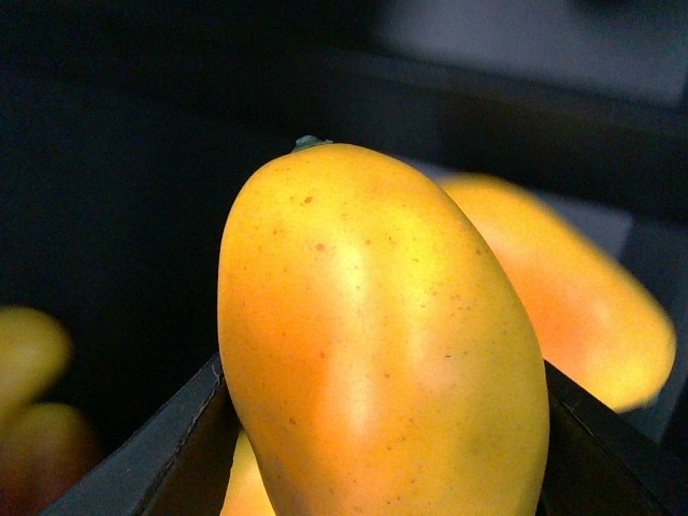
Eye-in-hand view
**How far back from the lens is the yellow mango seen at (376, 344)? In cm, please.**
approx. 6.4 cm

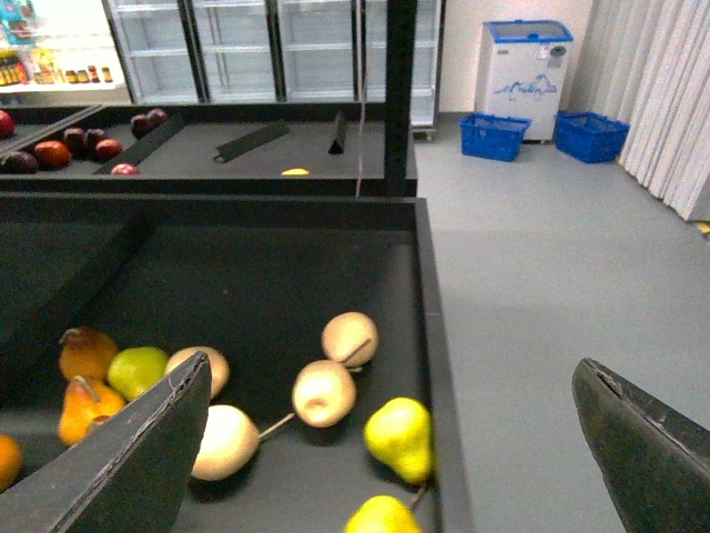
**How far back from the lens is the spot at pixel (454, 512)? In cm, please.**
approx. 39.3 cm

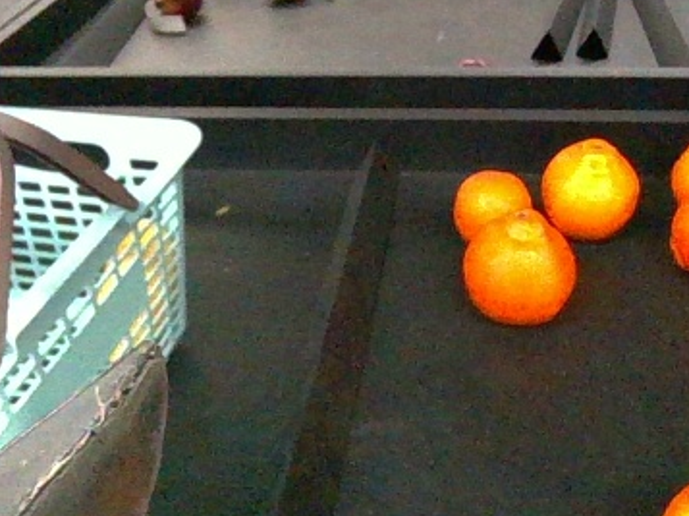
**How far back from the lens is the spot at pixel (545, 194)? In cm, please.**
approx. 76.2 cm

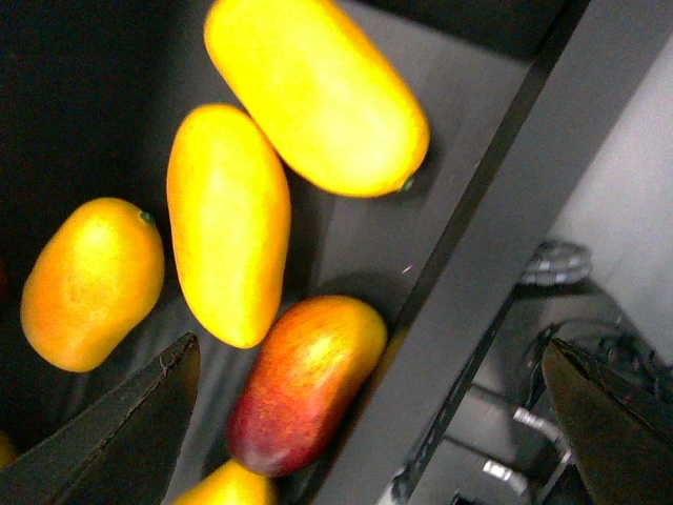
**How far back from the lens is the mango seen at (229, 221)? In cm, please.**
approx. 19.3 cm

